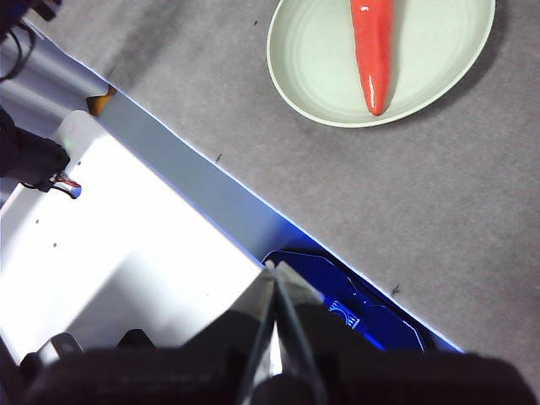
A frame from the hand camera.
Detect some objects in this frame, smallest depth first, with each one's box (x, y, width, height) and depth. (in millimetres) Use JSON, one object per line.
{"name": "red chili pepper", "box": [351, 0, 42, 116], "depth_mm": 328}
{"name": "light green plate", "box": [267, 0, 228, 127], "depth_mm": 380}
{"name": "white metal panel", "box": [0, 111, 261, 250], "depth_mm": 412}
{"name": "blue plastic part", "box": [266, 251, 169, 100], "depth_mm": 891}

